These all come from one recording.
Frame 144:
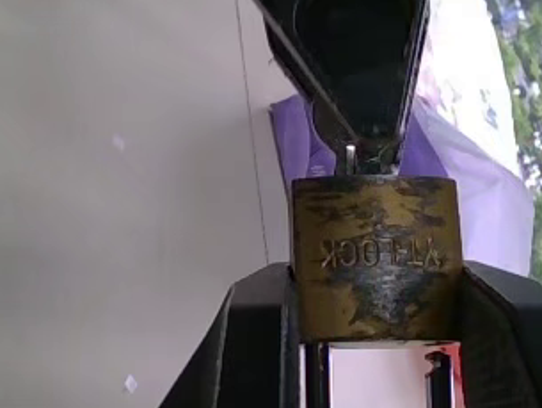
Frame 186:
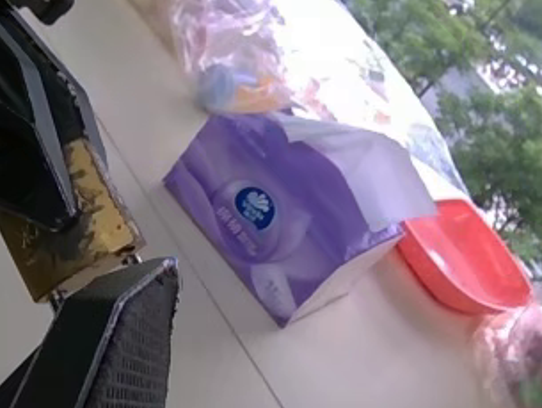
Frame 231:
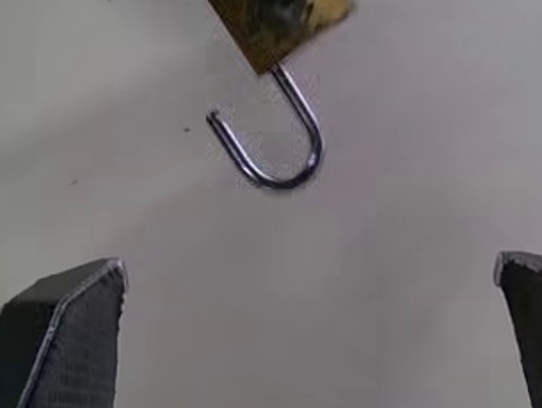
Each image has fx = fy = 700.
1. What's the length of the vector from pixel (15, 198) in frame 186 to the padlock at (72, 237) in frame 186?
0.5 in
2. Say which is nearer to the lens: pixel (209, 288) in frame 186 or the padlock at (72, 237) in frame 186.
The padlock at (72, 237) in frame 186
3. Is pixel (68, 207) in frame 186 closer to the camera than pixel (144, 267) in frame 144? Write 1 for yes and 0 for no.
1
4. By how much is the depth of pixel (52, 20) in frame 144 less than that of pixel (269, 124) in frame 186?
4.9 in
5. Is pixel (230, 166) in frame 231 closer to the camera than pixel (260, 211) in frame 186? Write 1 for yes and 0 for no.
1
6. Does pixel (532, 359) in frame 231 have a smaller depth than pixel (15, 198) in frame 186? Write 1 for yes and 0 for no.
1
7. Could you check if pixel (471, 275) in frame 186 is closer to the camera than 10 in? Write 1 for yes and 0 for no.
0
